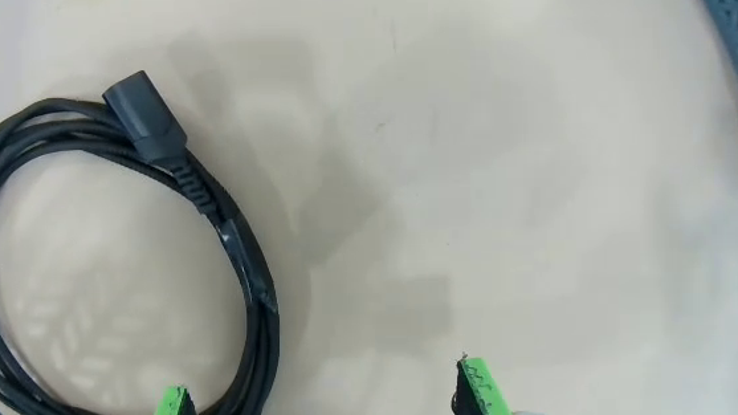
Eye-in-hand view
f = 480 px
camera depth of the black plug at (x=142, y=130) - 6 inches.
